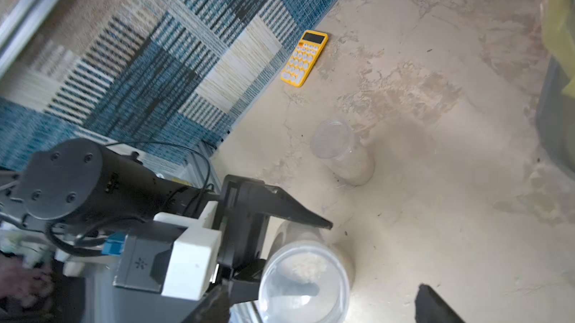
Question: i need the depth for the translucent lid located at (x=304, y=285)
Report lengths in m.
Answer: 0.145 metres

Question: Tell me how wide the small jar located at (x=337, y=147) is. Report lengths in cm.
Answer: 5.8 centimetres

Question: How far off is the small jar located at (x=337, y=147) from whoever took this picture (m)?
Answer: 0.343 metres

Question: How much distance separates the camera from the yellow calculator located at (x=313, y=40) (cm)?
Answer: 61.1 centimetres

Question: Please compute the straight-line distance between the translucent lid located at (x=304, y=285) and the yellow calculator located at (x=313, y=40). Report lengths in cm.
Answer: 59.1 centimetres

